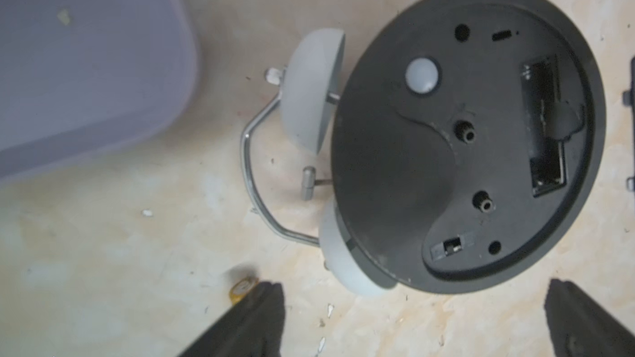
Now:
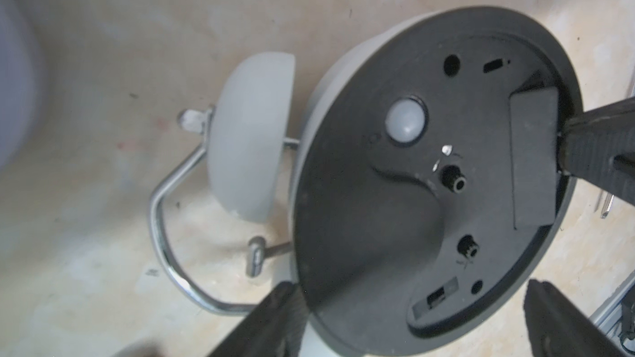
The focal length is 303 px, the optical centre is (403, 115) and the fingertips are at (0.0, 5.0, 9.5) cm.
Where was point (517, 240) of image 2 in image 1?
[537, 210]
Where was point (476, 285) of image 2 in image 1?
[494, 245]
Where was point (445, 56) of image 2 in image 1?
[455, 24]
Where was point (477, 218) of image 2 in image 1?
[491, 175]
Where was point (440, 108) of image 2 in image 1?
[452, 68]
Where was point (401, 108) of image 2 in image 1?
[418, 65]
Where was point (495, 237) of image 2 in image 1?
[512, 200]
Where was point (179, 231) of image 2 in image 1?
[272, 182]
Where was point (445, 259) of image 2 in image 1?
[460, 209]
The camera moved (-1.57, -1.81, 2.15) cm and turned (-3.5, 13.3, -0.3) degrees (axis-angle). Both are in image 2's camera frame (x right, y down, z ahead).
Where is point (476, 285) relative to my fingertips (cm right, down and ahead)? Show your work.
In image 1: (494, 245)
Lens distortion: small
With the camera's turn undone = (494, 245) rotated by (3.5, -13.3, 0.3) degrees = (419, 219)
Disparity in y = 219 - 285 = -66 px
Pixels from centre = 219 - 115 = 104 px
Depth = (focal length * move down - pixels from centre * move ahead) / disparity = (303 * (-1.81) - 104 * 2.15) / (-66) = (-548.43 - 223.6) / (-66) = -772.03 / (-66) = 11.7 cm
Right of the camera ~ 2.8 cm
Down from the camera ~ 6.1 cm
From the fingertips = (right, down, depth) - fingertips = (2.8, 6.1, 11.7) - (0.0, 5.0, 9.5) = (2.8, 1.1, 2.2) cm
Between the fingers? no
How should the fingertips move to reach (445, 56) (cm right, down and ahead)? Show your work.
In image 1: (455, 24)
Lens distortion: small
With the camera's turn undone = (455, 24) rotated by (3.5, -13.3, 0.3) degrees = (385, 5)
Disparity in x = 385 - 445 = -60 px
Pixels from centre = 385 - 403 = -18 px
Depth = (focal length * move right - pixels from centre * move ahead) / disparity = (303 * (-1.57) - (-18) * 2.15) / (-60) = (-475.71 - (-38.7)) / (-60) = -437.01 / (-60) = 7.3 cm
Right of the camera = (x - centre x) * depth / focal length = (445 - 403) * 7.3 / 303 = 1.0 cm
Down from the camera = (y - centre y) * depth / focal length = (56 - 115) * 7.3 / 303 = -1.4 cm
From the fingertips = (right, down, depth) - fingertips = (1.0, -1.4, 7.3) - (0.0, 5.0, 9.5) = (1.0, -6.4, -2.2) cm
Between the fingers? no
